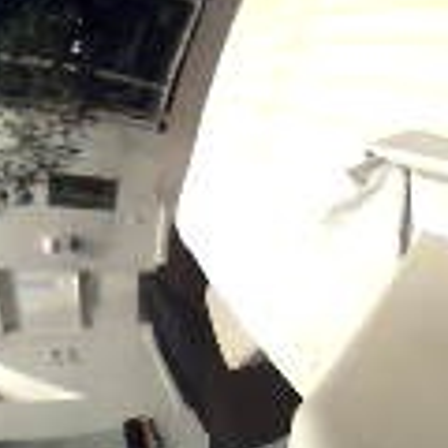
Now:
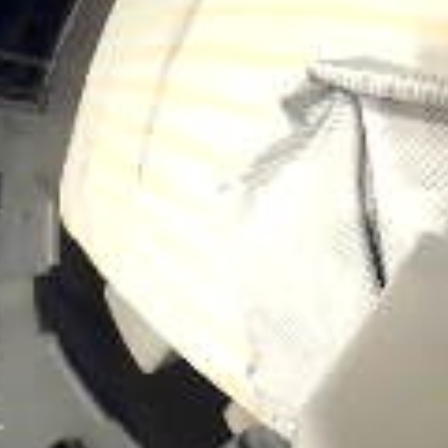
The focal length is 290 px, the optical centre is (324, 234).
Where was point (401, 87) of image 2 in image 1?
[431, 165]
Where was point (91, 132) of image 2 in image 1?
[207, 162]
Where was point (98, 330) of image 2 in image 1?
[194, 326]
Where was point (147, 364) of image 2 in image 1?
[233, 360]
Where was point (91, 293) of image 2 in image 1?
[192, 293]
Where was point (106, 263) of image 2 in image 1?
[212, 269]
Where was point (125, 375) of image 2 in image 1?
[210, 368]
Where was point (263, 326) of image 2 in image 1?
[325, 336]
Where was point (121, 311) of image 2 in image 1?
[218, 312]
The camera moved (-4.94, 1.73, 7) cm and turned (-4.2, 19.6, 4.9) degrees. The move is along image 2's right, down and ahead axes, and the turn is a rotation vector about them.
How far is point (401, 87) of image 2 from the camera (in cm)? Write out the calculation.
Same point in image 1: (431, 165)
Lens distortion: too large to triangulate
Estimated depth ≈ 17.9 cm
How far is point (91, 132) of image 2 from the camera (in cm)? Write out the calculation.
Same point in image 1: (207, 162)
Lens distortion: too large to triangulate
Estimated depth ≈ 49.7 cm
